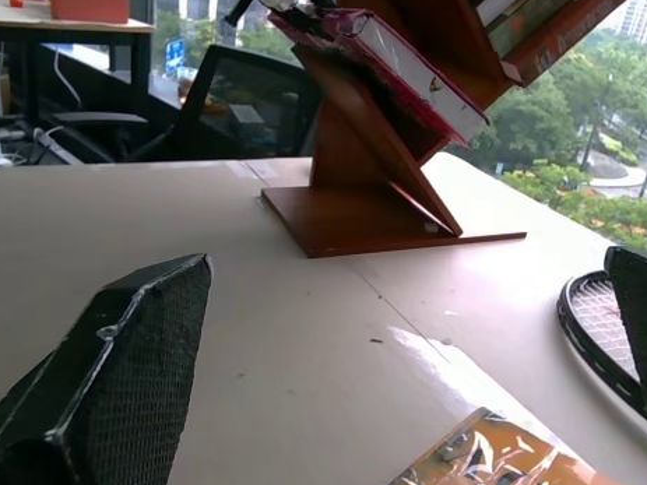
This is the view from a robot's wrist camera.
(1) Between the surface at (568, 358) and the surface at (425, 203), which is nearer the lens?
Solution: the surface at (568, 358)
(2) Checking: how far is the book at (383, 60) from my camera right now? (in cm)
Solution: about 42.5 centimetres
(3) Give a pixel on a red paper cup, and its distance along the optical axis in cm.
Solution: I can't tell, because I don't see any red paper cup.
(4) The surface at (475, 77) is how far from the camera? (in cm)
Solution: about 54.4 centimetres
